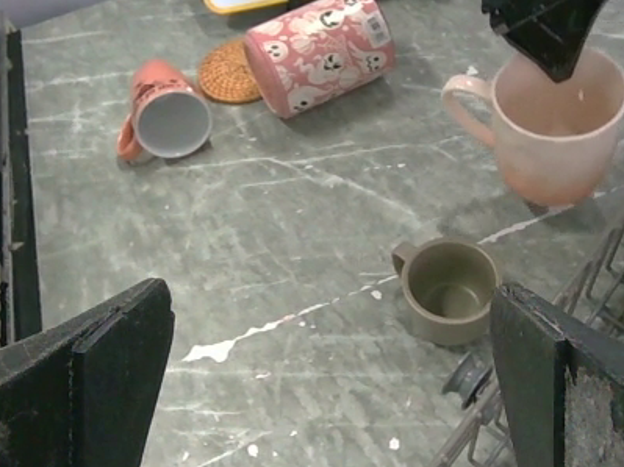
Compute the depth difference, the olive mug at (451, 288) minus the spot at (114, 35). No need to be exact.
approx. -27 cm

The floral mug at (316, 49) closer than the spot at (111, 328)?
no

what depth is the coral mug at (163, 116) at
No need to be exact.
approx. 55 cm

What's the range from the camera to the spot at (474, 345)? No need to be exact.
approx. 43 cm

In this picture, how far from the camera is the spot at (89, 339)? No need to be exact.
approx. 11 cm

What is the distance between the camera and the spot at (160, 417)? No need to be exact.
approx. 44 cm

